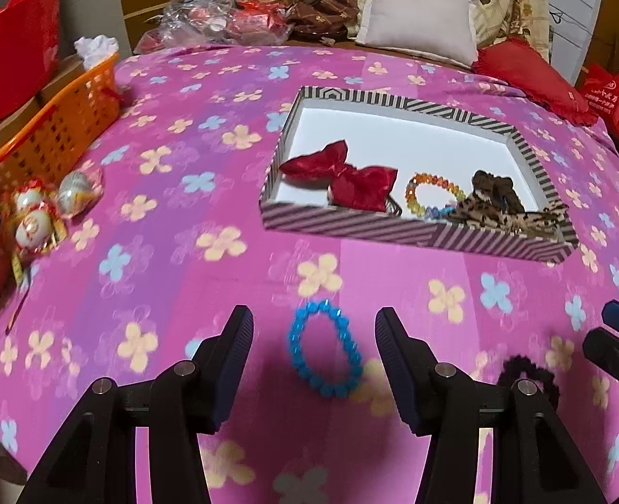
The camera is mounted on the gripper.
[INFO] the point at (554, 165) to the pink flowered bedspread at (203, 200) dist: 542 mm.
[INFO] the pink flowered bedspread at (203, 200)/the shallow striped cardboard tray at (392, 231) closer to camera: The shallow striped cardboard tray.
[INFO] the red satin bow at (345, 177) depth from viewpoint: 244 mm.
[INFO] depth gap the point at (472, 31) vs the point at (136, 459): 516 mm.
